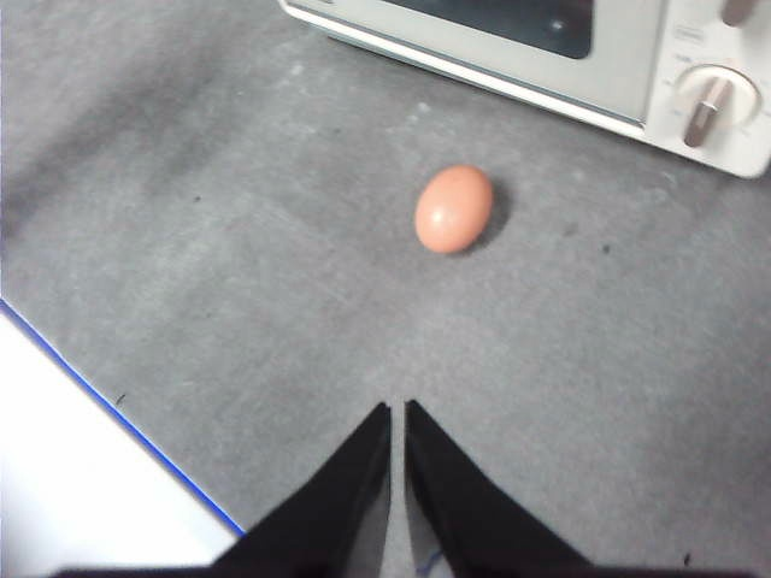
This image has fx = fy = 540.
side shift to align with the egg	35 millimetres to the right
remaining TCP advance to the egg	213 millimetres
